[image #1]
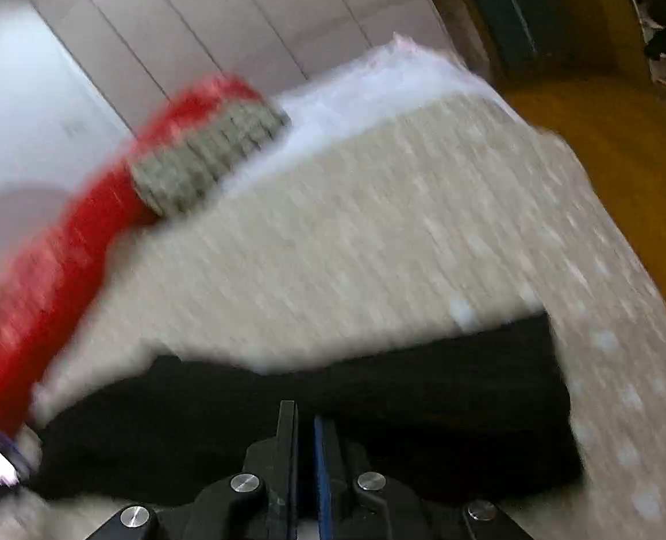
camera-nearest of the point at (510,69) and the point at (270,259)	the point at (270,259)
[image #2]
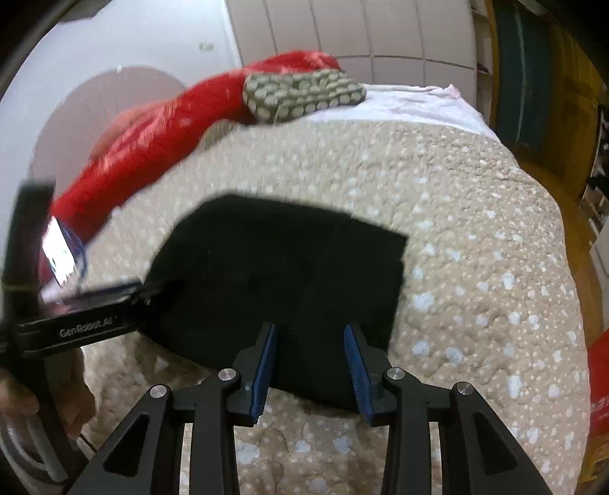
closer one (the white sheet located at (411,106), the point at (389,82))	the white sheet located at (411,106)
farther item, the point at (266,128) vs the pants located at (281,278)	the point at (266,128)
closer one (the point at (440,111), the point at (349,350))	the point at (349,350)
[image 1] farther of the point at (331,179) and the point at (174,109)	the point at (174,109)
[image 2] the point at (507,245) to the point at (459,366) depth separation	4.8 cm
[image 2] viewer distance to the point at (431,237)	20.3 cm
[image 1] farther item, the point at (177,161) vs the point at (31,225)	the point at (31,225)
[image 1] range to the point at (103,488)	21.8 cm
